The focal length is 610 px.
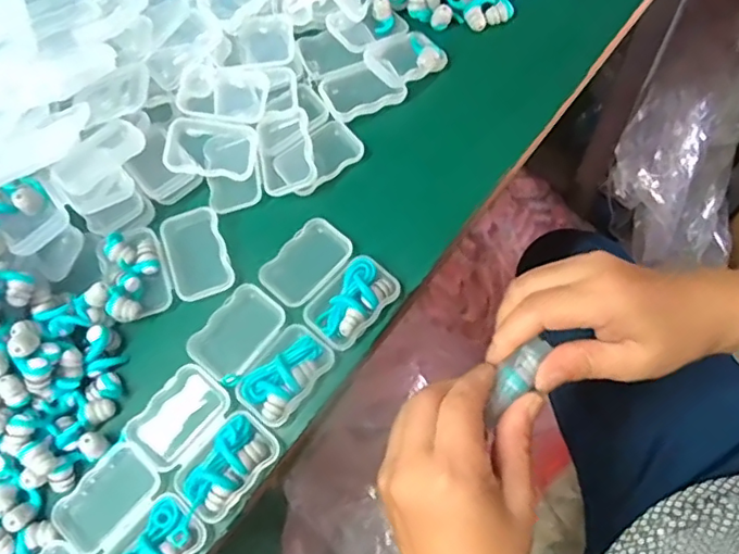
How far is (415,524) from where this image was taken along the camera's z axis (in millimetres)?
271

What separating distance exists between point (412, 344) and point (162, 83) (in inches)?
23.63

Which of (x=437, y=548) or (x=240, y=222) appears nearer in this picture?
(x=437, y=548)

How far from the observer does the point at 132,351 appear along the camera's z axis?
380 mm

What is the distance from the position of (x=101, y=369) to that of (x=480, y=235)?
733 millimetres

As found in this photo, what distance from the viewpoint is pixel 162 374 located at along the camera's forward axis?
382 mm

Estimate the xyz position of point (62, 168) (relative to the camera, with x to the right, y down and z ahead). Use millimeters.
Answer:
(-185, -65, 379)

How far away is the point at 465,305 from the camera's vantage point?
37.99 inches

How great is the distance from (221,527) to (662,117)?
70.3cm

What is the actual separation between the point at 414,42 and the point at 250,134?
0.14 m

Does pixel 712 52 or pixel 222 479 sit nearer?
pixel 222 479

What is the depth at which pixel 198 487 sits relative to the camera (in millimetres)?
333

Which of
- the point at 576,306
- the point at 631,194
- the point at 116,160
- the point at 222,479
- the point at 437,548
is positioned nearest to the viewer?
the point at 437,548

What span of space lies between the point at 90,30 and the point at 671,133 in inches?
25.94

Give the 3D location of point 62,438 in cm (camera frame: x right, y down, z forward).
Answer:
(-17.2, 9.1, 35.2)

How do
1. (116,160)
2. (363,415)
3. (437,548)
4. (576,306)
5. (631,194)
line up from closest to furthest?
(437,548)
(576,306)
(116,160)
(631,194)
(363,415)

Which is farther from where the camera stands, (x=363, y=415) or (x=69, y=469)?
(x=363, y=415)

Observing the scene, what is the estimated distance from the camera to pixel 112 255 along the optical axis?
38.2 centimetres

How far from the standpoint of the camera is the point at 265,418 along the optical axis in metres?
0.34

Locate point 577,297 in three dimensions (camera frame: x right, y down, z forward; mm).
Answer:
(105, 10, 301)

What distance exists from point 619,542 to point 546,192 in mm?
762

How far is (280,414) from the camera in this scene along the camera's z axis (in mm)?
344

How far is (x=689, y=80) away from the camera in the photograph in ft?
2.73
